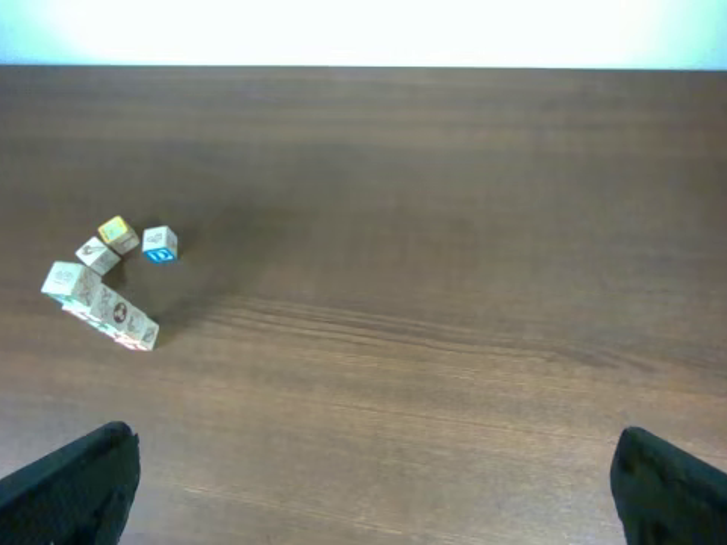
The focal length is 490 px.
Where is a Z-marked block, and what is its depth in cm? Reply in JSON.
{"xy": [71, 282], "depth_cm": 42.6}
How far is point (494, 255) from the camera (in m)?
0.56
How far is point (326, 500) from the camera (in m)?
0.47
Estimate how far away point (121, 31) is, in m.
0.73
